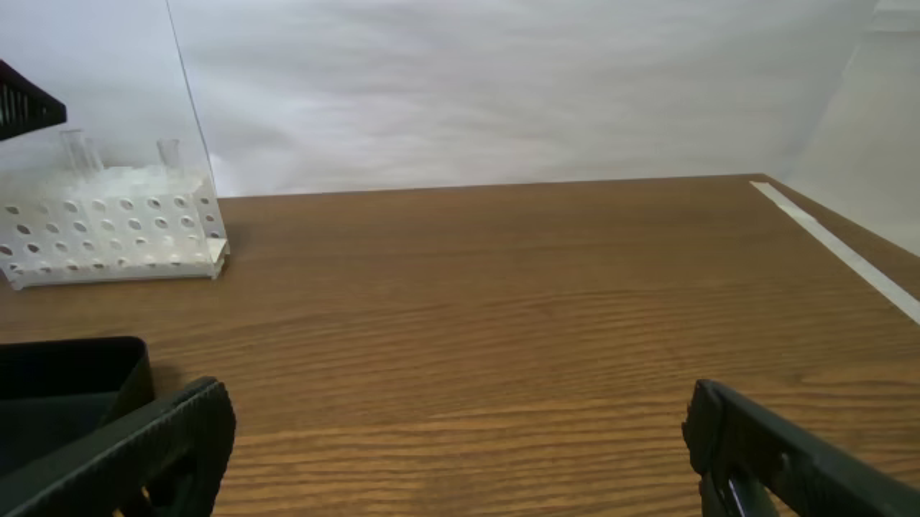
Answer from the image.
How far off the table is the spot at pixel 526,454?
0.0 cm

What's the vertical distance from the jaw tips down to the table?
17.5 cm

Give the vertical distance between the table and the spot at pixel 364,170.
2.8 cm

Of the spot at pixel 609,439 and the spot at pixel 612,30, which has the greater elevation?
the spot at pixel 612,30

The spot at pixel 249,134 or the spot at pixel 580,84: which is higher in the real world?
the spot at pixel 580,84

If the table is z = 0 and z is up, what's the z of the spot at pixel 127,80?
14.5 cm

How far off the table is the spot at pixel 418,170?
2.4 cm

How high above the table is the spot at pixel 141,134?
8.5 cm

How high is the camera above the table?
25.3 cm

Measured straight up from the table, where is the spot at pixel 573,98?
11.5 cm

